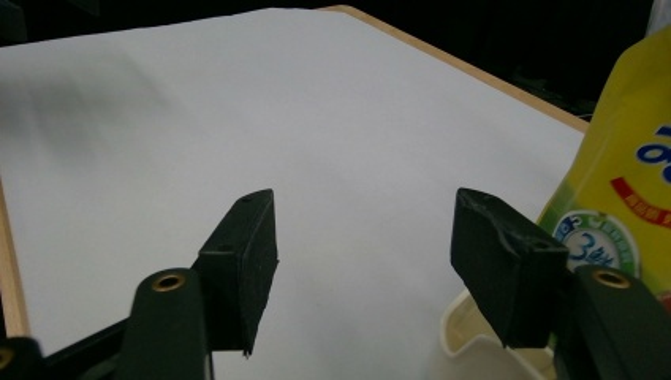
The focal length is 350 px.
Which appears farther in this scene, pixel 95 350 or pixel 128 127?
pixel 128 127

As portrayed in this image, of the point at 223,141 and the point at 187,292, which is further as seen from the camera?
the point at 223,141

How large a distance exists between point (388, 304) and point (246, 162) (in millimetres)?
172

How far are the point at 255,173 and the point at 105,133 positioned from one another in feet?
0.49

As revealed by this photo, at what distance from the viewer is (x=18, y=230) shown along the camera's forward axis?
0.783 feet

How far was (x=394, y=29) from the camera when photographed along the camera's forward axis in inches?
22.63

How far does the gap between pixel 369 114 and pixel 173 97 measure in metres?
0.21

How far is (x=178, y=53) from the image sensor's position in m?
0.44

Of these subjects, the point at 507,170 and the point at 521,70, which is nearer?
the point at 507,170

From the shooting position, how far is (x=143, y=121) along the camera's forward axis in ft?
1.10

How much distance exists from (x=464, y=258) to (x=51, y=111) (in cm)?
40.6

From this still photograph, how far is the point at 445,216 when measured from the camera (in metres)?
0.28

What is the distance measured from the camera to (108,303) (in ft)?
0.68

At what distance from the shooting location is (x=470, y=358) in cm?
13.7

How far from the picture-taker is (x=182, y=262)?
0.23 metres

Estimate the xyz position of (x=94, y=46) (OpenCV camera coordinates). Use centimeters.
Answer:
(-30.7, -18.3, 43.5)

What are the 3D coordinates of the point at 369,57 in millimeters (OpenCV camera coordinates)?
(49, -186, 484)

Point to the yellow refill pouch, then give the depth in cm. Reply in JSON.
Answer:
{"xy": [629, 190], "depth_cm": 13.0}
